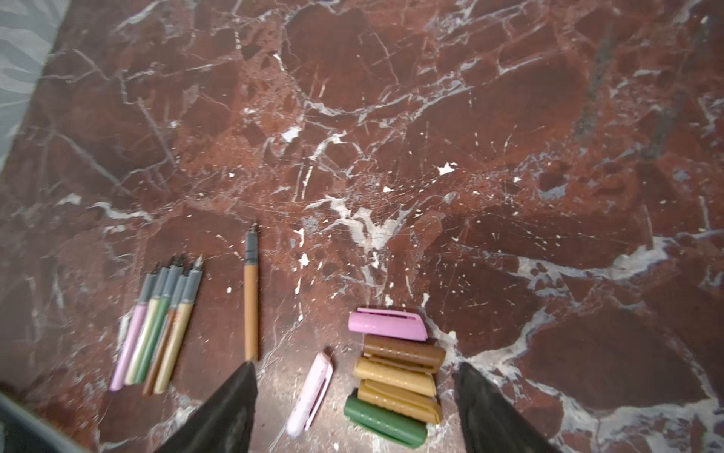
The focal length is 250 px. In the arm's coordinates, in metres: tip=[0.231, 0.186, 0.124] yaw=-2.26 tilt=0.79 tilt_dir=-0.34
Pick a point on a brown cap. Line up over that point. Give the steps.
Brown cap: pixel (413, 356)
Where the gripper would land: (395, 338)
Error right in the image ~ 0.012 m
Error up in the image ~ -0.010 m
Image right, in the arm's axes = (cos(yaw), sin(yaw)) = (cos(-2.26), sin(-2.26)) = (-0.636, -0.772)
Image up, in the arm's axes = (-sin(yaw), cos(yaw)) = (0.772, -0.636)
Move = error right * image right + error up * image up = 0.012 * (-0.636, -0.772) + (-0.010) * (0.772, -0.636) = (-0.015, -0.003) m
New position = tip + move = (0.231, 0.186) + (-0.015, -0.003) = (0.216, 0.183) m
Length of the move = sqrt((-0.015)**2 + (-0.003)**2) = 0.015 m
Already lined up (within 0.02 m)? 0.015 < 0.02, so yes
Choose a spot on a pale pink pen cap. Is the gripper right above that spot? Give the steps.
Pale pink pen cap: pixel (388, 323)
Where the gripper would land: (395, 338)
Error right in the image ~ -0.004 m
Error up in the image ~ 0.010 m
Image right, in the arm's axes = (cos(yaw), sin(yaw)) = (cos(-2.26), sin(-2.26)) = (-0.636, -0.772)
Image up, in the arm's axes = (-sin(yaw), cos(yaw)) = (0.772, -0.636)
Move = error right * image right + error up * image up = -0.004 * (-0.636, -0.772) + 0.010 * (0.772, -0.636) = (0.010, -0.003) m
New position = tip + move = (0.231, 0.186) + (0.010, -0.003) = (0.241, 0.183) m
Length of the move = sqrt(0.010**2 + (-0.003)**2) = 0.010 m
Lined up (within 0.02 m)? 0.010 < 0.02, so yes
